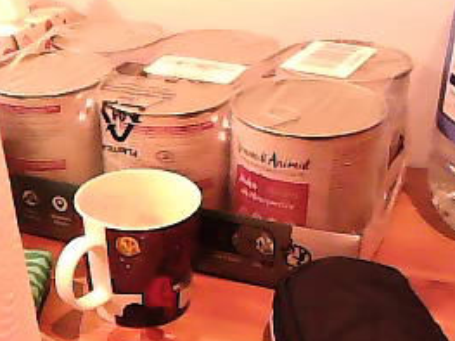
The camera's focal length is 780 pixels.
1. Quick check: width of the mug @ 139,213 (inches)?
3.1 inches
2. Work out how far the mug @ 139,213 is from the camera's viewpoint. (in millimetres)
538 millimetres
